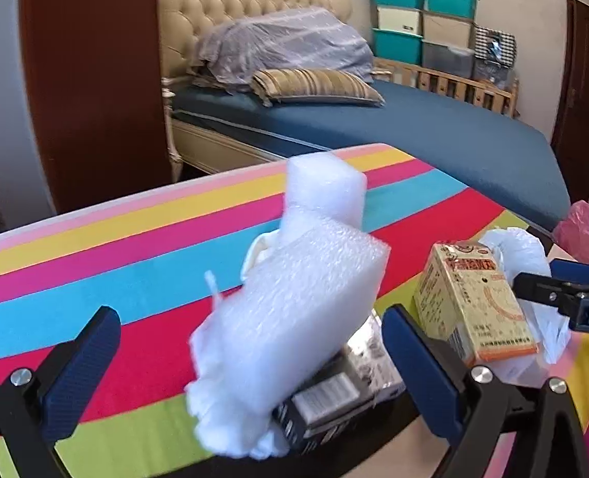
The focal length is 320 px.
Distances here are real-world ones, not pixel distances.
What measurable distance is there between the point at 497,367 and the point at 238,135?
55.31 inches

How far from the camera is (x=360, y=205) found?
0.296m

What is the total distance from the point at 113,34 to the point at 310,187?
50.2cm

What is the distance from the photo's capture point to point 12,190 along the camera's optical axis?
37.41 inches

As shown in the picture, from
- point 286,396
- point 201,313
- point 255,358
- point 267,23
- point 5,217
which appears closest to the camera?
point 255,358

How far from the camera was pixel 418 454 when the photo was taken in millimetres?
142

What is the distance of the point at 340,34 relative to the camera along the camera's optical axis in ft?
5.816

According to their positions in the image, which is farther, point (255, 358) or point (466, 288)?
point (466, 288)

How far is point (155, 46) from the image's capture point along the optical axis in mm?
506

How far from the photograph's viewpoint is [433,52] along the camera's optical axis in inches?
105.65

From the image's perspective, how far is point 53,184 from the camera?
48.0cm

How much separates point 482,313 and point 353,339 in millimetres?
80

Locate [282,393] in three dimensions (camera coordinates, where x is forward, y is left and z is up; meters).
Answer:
(0.125, 0.004, -0.067)

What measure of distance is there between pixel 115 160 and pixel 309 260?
0.587 meters

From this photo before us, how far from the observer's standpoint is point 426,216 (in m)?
0.352

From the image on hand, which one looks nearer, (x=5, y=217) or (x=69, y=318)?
(x=69, y=318)

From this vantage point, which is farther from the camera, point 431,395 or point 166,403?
point 166,403

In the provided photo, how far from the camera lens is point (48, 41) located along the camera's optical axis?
0.345m

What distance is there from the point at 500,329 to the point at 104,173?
0.669 metres

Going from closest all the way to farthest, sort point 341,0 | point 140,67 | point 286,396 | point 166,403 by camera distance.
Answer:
point 286,396
point 166,403
point 140,67
point 341,0

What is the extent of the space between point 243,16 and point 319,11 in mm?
529

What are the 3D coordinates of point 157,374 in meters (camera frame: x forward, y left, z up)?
(0.175, 0.084, -0.088)

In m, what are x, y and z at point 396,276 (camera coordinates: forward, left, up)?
(0.267, -0.090, -0.033)
